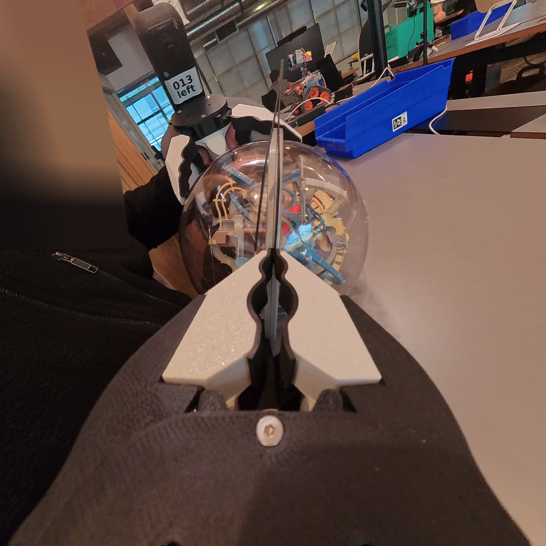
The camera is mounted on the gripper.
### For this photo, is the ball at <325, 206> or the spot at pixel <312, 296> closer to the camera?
The spot at pixel <312, 296>.

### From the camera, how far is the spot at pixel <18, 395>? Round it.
Around 6 inches.

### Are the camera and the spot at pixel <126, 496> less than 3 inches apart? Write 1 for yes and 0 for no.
1

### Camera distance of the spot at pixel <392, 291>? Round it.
Around 10 inches.

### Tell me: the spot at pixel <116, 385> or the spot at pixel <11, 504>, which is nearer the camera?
The spot at pixel <116, 385>.

